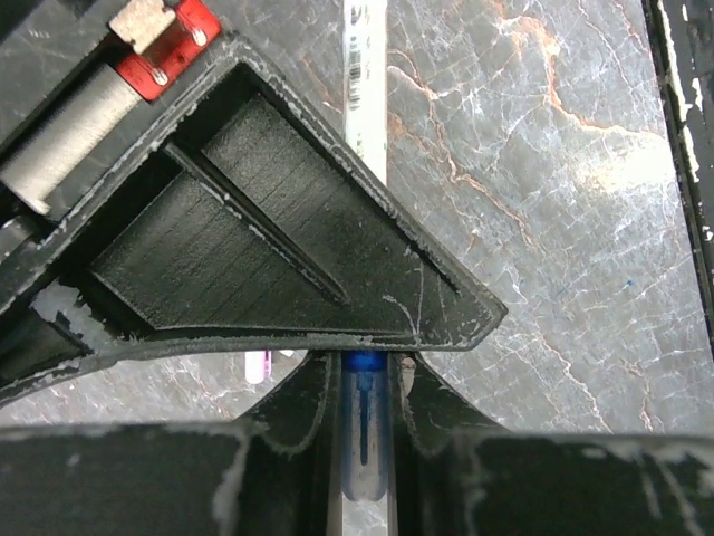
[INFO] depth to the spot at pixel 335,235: 10.5 centimetres
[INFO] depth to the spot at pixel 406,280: 10.9 centimetres
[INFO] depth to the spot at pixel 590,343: 29.2 centimetres
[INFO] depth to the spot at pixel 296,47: 28.2 centimetres
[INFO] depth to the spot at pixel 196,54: 8.5 centimetres
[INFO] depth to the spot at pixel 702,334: 27.2 centimetres
